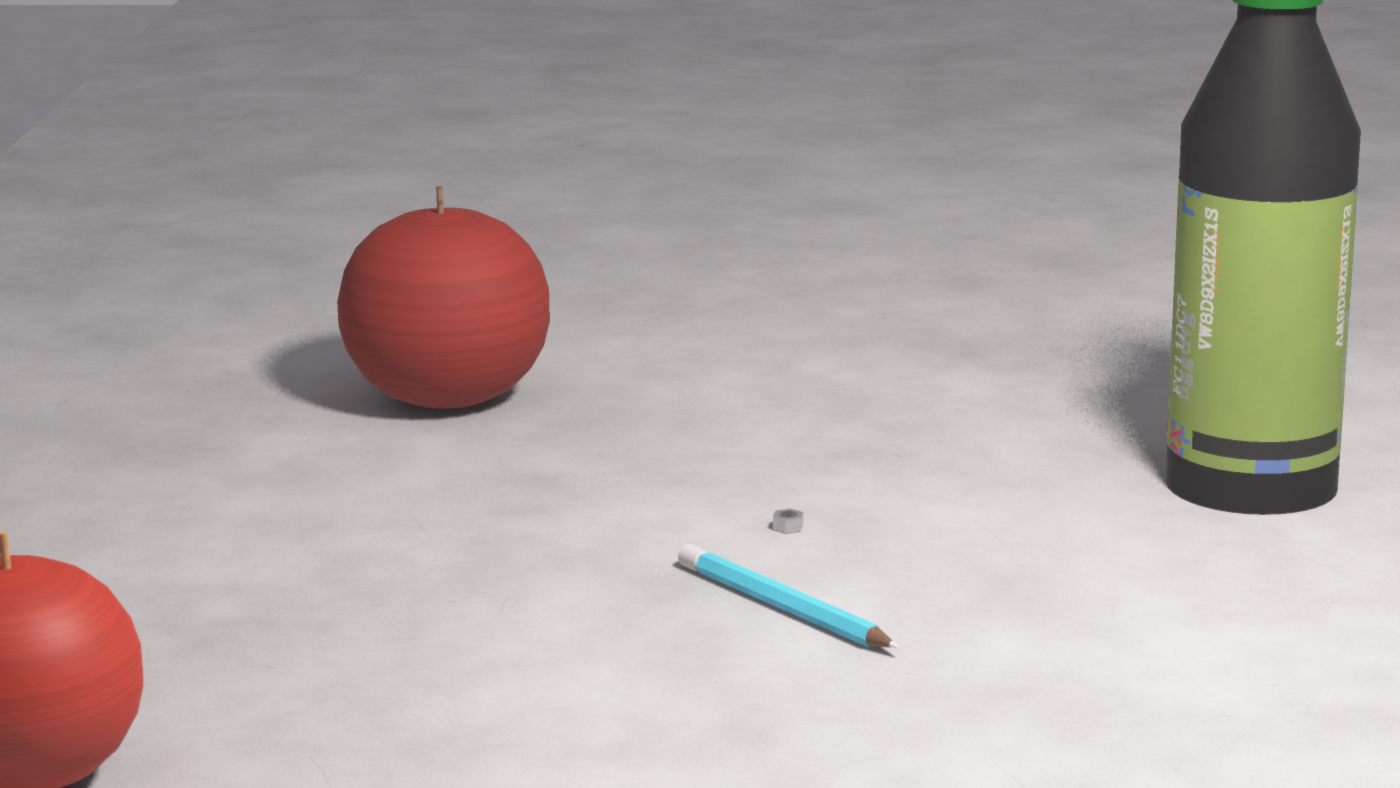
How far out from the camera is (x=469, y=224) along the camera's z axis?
1080 millimetres

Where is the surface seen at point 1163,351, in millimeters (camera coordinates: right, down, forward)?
(187, -17, 1162)

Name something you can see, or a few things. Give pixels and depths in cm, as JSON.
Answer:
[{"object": "nut", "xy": [788, 521], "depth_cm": 97.3}]

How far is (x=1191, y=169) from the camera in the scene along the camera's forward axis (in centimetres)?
96.9

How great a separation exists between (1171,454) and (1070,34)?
79.7 centimetres

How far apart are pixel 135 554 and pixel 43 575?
0.183 metres

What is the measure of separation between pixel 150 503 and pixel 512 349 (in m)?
0.150

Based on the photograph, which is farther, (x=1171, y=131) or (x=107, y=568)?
(x=1171, y=131)

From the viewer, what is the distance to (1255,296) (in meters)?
0.963

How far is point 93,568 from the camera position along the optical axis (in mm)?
951

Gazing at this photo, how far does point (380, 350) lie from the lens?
3.510ft

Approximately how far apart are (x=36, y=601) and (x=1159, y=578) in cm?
36.5

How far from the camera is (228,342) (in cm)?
118.5

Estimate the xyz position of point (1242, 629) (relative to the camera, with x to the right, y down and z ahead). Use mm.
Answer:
(168, 73, 894)

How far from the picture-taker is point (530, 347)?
1085 mm

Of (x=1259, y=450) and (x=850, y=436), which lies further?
(x=850, y=436)

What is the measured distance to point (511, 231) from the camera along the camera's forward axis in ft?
3.581
